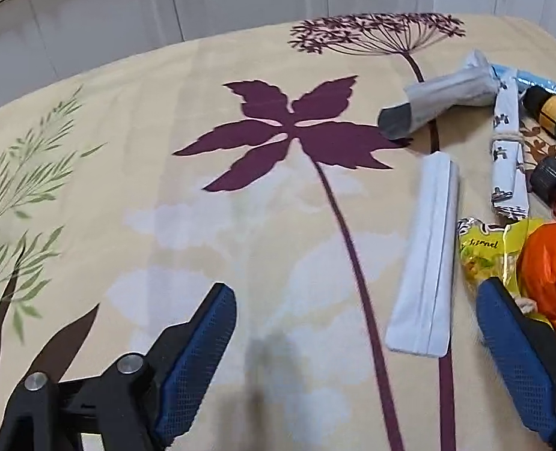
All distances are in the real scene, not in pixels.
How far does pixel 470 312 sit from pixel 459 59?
21.2 cm

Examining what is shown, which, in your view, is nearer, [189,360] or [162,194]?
[189,360]

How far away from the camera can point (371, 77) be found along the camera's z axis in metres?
0.239

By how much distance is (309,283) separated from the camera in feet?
0.491

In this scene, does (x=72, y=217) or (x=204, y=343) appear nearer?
(x=204, y=343)

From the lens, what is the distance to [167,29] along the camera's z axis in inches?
36.21

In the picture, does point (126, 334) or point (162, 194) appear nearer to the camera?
point (126, 334)

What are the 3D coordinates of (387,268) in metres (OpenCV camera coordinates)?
(0.044, 0.018, 0.146)

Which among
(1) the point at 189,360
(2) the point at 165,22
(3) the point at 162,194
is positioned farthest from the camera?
(2) the point at 165,22

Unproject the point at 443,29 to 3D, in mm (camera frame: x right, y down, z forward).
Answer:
(147, -183, 281)

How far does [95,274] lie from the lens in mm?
171

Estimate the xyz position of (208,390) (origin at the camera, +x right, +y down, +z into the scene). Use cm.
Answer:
(-2.8, 6.2, 12.8)

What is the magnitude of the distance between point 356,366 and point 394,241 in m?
0.058

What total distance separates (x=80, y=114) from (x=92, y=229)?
153mm

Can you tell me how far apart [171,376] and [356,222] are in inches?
4.33

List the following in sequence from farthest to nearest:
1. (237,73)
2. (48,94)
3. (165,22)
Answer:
(165,22), (48,94), (237,73)

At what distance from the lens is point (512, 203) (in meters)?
0.145

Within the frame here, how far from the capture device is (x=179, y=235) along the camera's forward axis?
17.8 cm

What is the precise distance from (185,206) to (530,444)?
18.7 centimetres

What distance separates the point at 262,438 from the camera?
11.4cm

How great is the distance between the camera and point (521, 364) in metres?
0.073

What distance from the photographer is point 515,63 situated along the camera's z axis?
22.8 centimetres

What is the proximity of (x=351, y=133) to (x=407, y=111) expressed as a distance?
0.137 ft
